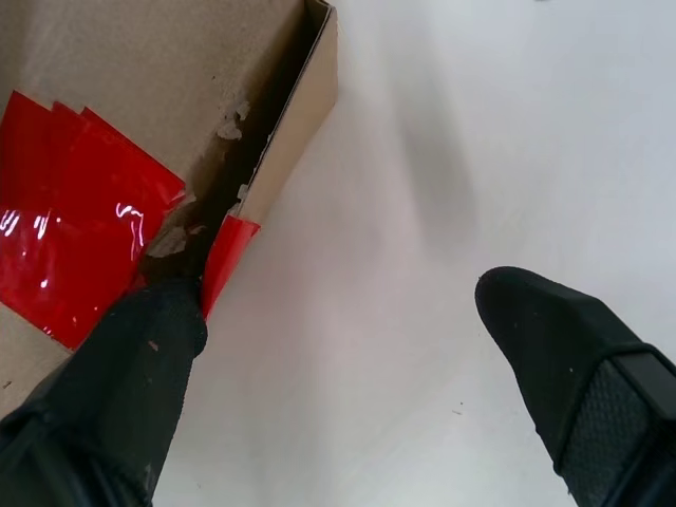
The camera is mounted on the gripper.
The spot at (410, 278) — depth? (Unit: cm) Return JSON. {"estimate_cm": 14.5}
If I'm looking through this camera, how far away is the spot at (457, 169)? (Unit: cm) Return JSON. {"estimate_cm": 14.5}
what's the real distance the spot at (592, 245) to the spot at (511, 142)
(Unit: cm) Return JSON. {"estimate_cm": 4.4}
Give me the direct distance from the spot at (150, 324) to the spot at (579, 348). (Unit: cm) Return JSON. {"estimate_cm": 7.1}
